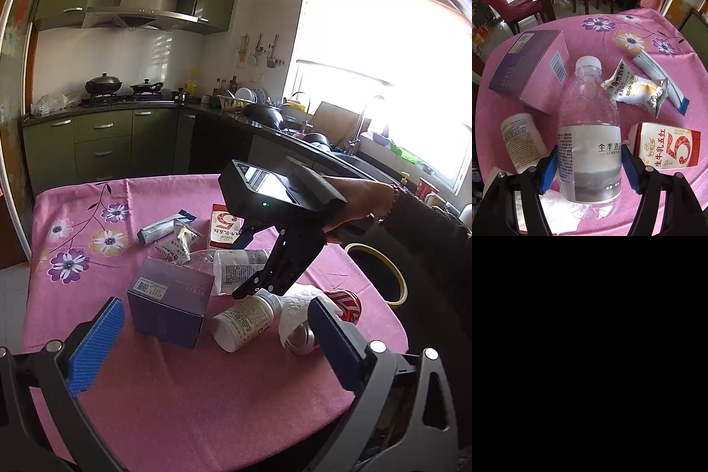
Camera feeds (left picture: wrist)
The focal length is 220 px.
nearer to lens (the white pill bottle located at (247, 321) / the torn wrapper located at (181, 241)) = The white pill bottle.
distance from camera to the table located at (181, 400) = 178 millimetres.
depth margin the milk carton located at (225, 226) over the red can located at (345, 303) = 110 millimetres.
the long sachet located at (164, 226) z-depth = 361 millimetres.
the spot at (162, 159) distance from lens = 1768 millimetres.
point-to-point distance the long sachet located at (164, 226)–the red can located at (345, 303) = 301 millimetres.
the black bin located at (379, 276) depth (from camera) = 583 millimetres.
